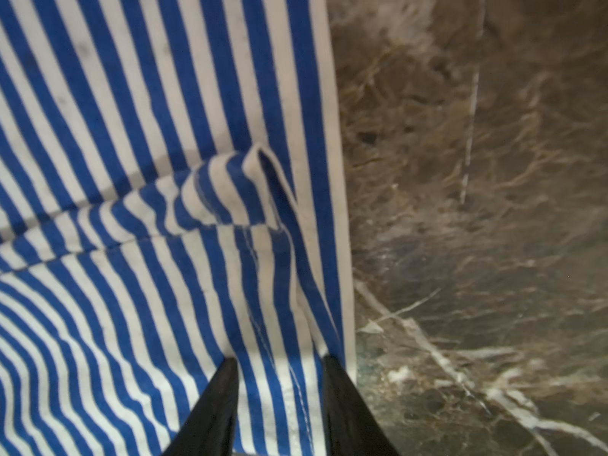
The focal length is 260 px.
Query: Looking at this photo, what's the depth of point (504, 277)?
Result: 0.088 meters
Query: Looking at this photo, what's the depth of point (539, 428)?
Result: 0.123 meters
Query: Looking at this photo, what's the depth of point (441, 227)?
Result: 0.079 meters
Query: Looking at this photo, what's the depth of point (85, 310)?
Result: 0.081 meters
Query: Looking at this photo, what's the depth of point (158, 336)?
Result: 0.086 meters
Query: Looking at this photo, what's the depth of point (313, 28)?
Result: 0.057 meters
